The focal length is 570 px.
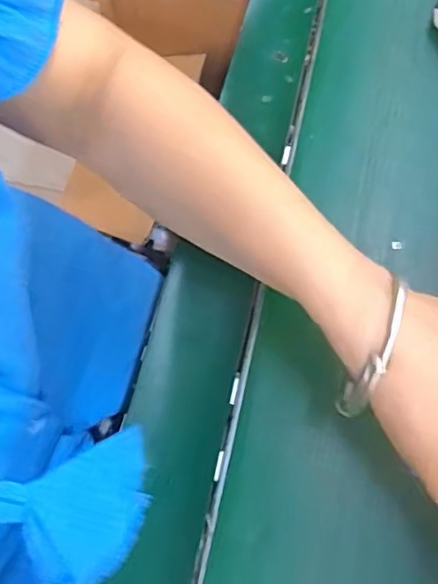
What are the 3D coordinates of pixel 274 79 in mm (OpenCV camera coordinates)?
(37, -144, 361)

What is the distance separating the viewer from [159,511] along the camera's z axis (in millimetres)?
313

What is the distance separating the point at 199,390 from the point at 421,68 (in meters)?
0.259

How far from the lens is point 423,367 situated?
22.5 cm

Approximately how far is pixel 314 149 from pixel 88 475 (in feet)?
0.720

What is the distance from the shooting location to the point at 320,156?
0.352m

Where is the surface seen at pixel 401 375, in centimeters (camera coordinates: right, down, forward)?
(7.1, 3.0, 22.7)

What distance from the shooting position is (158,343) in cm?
32.8

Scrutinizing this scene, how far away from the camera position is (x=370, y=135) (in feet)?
1.164

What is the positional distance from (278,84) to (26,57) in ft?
0.583

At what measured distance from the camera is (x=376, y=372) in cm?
22.6

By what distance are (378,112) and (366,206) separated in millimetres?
72

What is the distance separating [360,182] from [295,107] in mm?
69

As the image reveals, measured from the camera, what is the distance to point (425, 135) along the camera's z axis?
1.156ft

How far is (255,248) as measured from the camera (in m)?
0.266

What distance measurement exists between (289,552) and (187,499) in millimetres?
58

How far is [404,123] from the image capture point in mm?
356

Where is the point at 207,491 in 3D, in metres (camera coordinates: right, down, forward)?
(-0.002, 0.090, 0.315)
